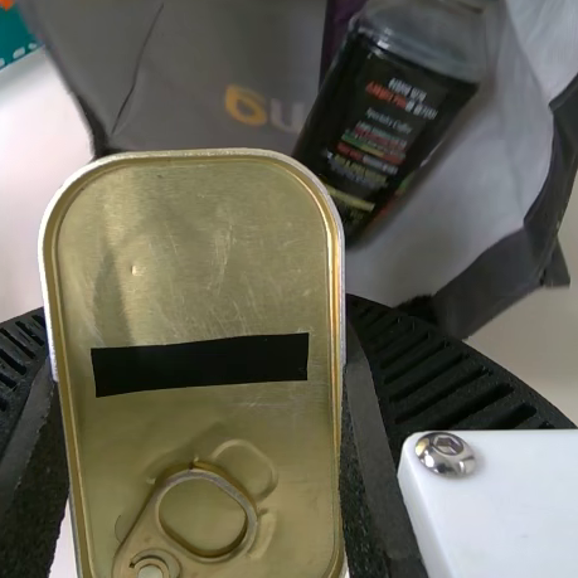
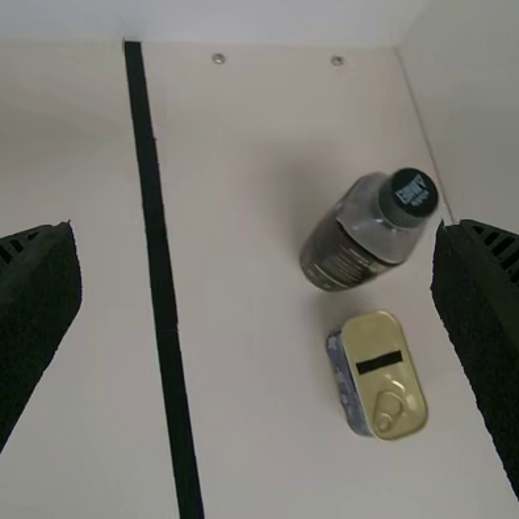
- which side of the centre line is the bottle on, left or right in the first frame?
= right
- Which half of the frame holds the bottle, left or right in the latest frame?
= right
